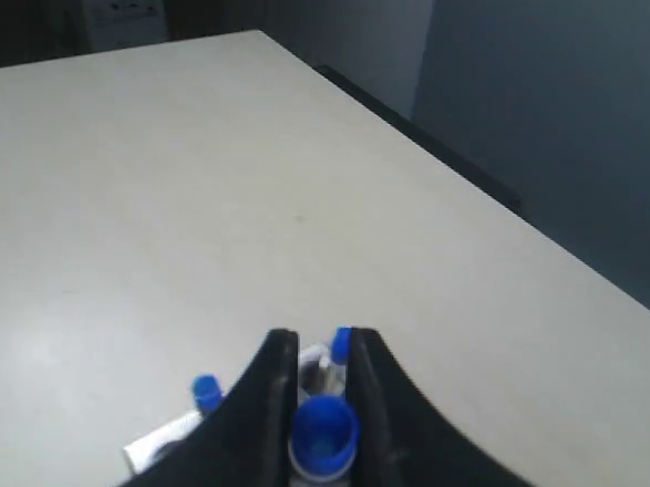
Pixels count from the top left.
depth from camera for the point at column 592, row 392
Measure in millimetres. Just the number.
397
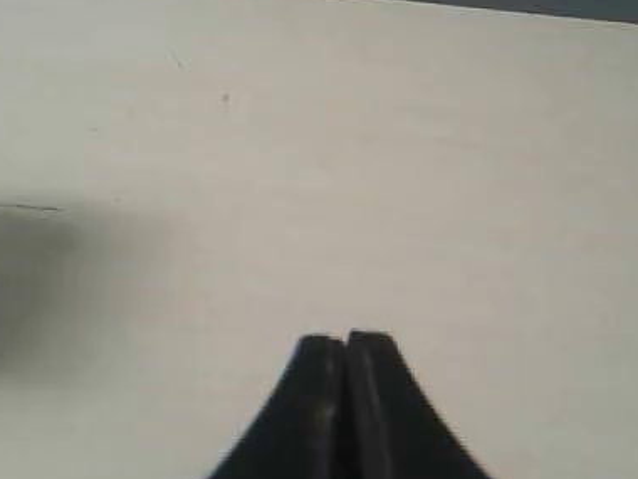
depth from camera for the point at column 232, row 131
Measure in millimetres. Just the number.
477
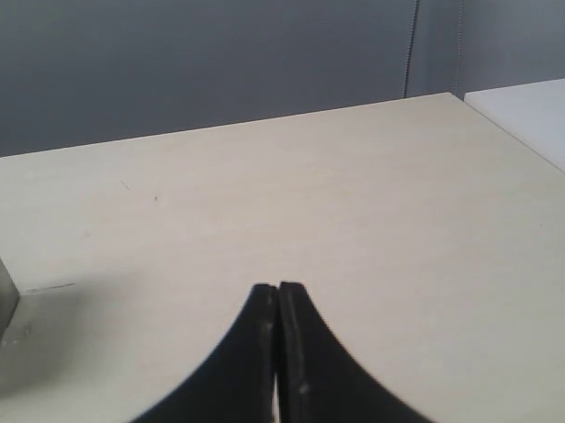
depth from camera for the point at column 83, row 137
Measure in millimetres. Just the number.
915
